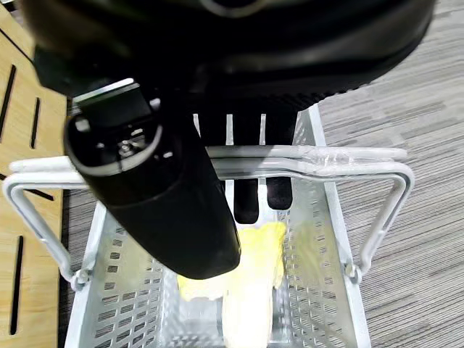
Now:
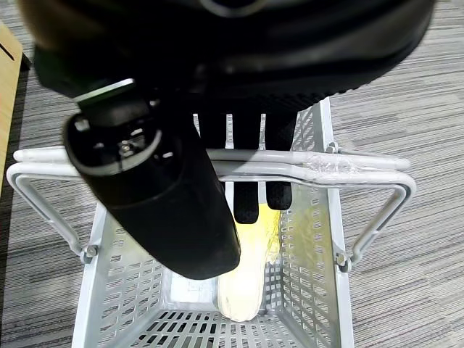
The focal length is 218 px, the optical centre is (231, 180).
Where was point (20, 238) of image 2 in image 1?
hidden
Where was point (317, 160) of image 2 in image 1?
moved
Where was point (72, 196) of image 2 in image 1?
hidden
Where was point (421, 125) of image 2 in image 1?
out of view
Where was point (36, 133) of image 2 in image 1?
hidden
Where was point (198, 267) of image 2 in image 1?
on the gripper
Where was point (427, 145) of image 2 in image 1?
out of view
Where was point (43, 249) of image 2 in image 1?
hidden
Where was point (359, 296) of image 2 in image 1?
[444, 298]
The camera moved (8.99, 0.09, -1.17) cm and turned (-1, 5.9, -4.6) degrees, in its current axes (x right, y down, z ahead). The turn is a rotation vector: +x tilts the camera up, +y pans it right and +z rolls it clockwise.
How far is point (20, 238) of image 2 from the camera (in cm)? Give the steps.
In image 1: hidden, so can't triangulate
Estimated depth ≈ 59.1 cm
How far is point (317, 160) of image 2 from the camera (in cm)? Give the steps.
In image 1: it moved, so can't triangulate
Estimated depth ≈ 10.5 cm
